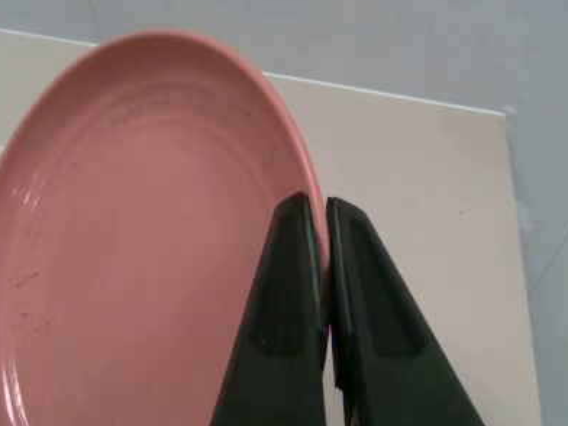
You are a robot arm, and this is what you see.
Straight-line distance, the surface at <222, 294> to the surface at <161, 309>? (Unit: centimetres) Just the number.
2.7
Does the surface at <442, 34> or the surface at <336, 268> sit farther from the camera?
surface at <442, 34>
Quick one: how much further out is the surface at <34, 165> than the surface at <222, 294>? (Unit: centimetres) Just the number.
4.1
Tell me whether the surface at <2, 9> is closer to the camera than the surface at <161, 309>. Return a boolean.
False
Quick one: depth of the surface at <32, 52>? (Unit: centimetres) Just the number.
74.8
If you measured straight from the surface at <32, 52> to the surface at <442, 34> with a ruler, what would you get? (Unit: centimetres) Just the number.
61.5
